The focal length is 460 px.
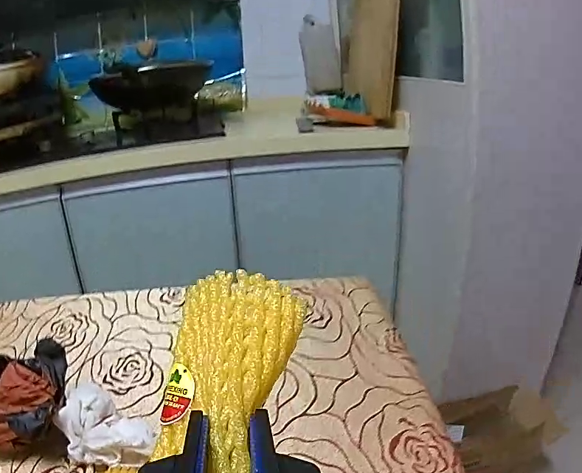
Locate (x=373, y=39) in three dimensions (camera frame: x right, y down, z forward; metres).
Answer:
(0.202, -0.465, 0.986)

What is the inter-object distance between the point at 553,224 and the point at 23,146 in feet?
3.933

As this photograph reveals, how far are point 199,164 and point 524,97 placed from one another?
64.2 centimetres

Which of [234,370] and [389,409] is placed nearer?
[234,370]

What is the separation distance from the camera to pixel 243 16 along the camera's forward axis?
1321 mm

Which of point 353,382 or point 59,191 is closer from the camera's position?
point 353,382

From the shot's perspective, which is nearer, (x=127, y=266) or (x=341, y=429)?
(x=341, y=429)

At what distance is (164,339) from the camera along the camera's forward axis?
1.421 ft

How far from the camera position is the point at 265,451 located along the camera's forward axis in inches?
3.68

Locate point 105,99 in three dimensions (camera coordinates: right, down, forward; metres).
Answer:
(-0.448, -0.359, 1.044)

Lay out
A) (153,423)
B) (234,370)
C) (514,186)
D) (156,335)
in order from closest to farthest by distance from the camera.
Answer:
(234,370) < (153,423) < (156,335) < (514,186)

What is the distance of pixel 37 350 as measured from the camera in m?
0.303

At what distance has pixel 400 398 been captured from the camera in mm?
345

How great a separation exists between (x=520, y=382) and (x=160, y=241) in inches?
35.03

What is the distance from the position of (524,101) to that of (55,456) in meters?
0.828

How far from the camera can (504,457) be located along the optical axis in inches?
31.48

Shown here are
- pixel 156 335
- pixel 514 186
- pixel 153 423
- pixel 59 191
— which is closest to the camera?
pixel 153 423

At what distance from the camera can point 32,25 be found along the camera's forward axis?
110.2 cm

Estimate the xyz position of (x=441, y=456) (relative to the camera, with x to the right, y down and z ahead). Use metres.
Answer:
(0.112, 0.150, 0.284)

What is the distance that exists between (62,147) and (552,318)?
1.223 meters

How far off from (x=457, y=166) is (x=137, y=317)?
23.78 inches

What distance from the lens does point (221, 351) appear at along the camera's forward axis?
0.128m

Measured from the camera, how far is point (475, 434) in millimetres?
881
